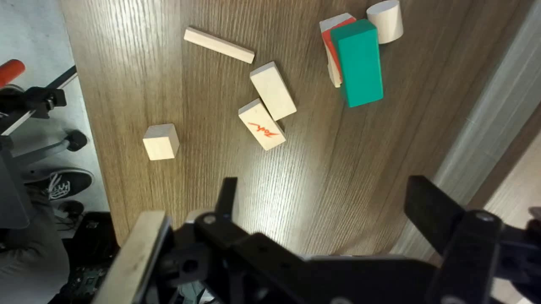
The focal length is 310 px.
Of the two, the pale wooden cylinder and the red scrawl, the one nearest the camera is the pale wooden cylinder.
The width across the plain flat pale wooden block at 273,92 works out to 1 inch.
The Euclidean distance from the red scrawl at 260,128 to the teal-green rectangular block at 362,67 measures 6 inches.
